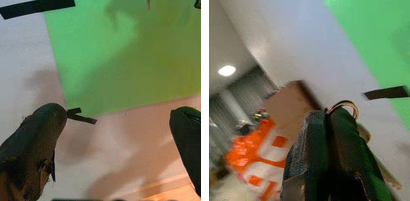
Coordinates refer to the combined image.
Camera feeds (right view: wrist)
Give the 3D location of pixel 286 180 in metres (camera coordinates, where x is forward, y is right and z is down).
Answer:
(0.058, -0.008, 0.027)

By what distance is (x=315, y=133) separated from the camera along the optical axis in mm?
69

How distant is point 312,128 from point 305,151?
12 millimetres

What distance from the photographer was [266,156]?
722mm

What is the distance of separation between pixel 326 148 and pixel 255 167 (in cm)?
74.6

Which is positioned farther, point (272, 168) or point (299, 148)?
point (272, 168)

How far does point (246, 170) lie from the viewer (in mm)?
722

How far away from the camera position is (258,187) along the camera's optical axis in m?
0.713

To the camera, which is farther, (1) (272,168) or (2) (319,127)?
(1) (272,168)

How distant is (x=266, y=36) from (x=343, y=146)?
0.847m

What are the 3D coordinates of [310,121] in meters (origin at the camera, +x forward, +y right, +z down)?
(0.078, 0.000, 0.009)

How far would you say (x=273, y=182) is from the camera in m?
0.712

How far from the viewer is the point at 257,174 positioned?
0.717 metres

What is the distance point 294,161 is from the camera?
6.3 cm

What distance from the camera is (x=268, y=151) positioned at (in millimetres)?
723

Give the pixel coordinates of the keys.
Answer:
(365, 132)

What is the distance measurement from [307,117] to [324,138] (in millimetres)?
19
